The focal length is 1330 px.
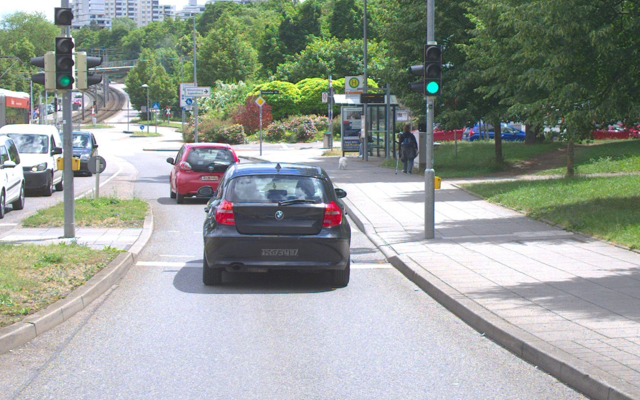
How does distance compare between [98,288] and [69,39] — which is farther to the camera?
[69,39]

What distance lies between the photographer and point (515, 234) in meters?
21.9

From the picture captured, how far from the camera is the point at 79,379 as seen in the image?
9.42m

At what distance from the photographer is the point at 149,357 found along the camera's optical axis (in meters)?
10.5

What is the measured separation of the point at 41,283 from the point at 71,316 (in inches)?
81.5

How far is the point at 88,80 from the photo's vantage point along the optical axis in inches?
830

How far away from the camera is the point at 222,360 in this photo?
33.8 feet

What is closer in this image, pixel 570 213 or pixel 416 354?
pixel 416 354

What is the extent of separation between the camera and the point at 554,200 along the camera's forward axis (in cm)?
2688

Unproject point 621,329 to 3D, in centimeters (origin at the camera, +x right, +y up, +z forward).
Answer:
(249, -106, 1100)

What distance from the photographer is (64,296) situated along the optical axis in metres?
13.1

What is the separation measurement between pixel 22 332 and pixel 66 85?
10600 millimetres

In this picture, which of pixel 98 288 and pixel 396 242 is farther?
pixel 396 242

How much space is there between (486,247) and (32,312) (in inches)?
388

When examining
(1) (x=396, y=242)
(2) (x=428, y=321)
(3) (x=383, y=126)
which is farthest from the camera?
(3) (x=383, y=126)

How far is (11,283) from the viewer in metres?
13.5

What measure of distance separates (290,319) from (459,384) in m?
3.59

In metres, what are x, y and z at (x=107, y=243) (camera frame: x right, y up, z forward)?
(-3.25, -0.67, 20.30)

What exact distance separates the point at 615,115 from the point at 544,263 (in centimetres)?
678

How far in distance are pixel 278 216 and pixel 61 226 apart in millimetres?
9657

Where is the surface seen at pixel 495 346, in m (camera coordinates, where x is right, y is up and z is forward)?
(1.47, -1.21, 11.10)

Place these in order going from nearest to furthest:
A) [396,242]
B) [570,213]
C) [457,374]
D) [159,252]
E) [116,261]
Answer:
[457,374] < [116,261] < [159,252] < [396,242] < [570,213]

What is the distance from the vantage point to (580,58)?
74.7 feet
